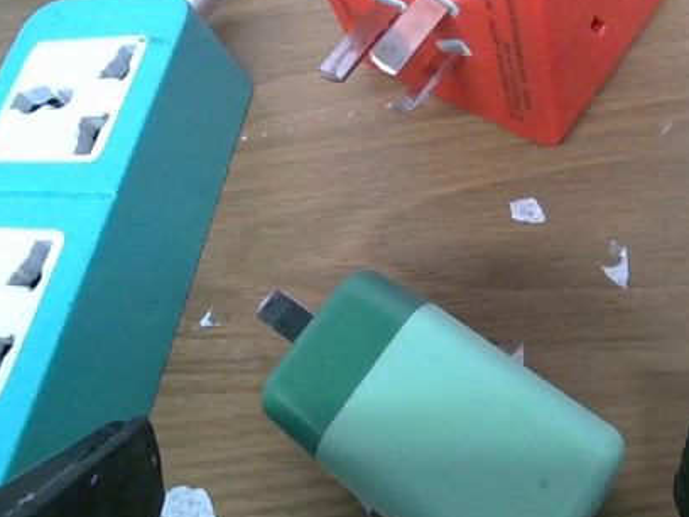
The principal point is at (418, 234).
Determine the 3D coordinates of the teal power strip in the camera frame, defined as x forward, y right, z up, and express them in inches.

(4.8, -2.8, -0.5)

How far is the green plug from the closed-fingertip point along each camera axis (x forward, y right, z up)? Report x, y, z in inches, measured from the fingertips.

(-0.6, 0.3, 0.2)

